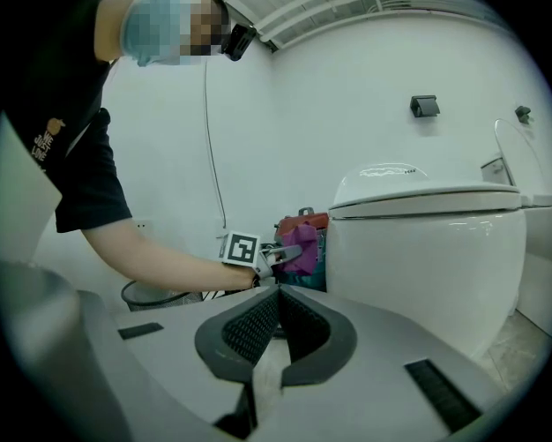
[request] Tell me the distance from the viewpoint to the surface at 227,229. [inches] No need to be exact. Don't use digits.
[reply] twenty-six inches
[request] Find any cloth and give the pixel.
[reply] 304,244
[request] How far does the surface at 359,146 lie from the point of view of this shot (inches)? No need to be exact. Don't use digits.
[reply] twenty-nine inches
